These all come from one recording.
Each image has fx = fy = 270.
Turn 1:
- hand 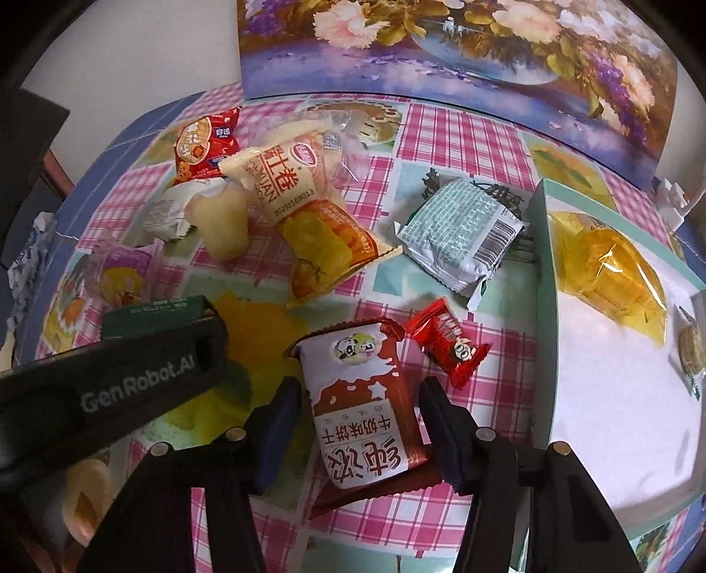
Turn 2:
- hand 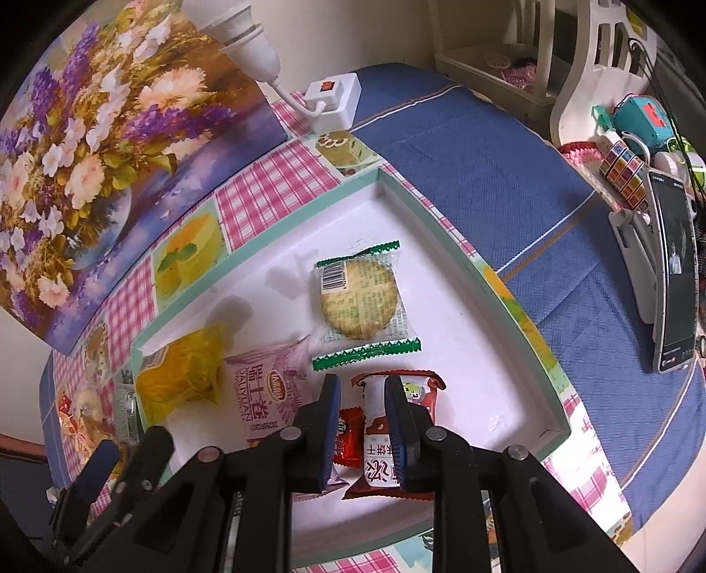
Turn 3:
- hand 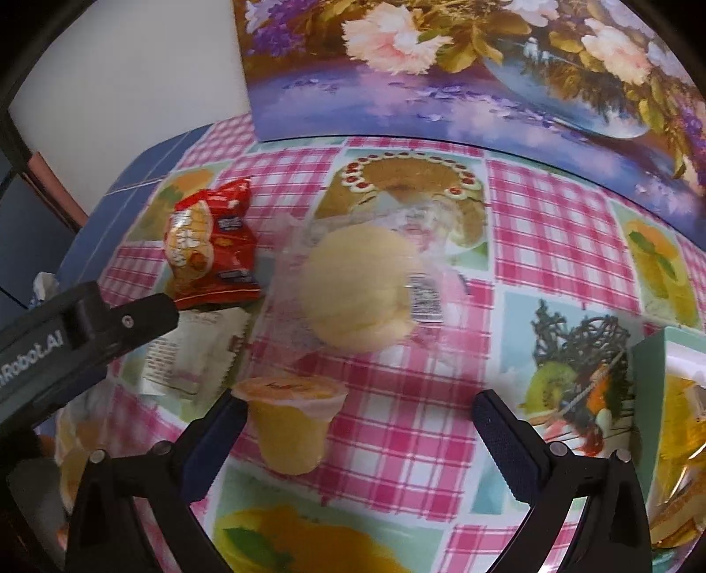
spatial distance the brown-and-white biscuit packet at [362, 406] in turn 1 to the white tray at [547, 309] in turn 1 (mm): 106
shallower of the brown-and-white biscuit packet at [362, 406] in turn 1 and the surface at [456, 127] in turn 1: brown-and-white biscuit packet at [362, 406] in turn 1
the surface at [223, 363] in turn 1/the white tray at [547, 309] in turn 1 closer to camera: surface at [223, 363] in turn 1
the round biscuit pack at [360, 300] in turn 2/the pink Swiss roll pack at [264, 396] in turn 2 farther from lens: round biscuit pack
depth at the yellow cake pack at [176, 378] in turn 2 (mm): 164
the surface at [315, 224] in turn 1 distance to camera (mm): 116
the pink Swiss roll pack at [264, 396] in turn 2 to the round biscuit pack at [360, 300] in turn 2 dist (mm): 83
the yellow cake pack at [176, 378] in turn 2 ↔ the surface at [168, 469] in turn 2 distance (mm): 101
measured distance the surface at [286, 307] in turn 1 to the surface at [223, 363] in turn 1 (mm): 75
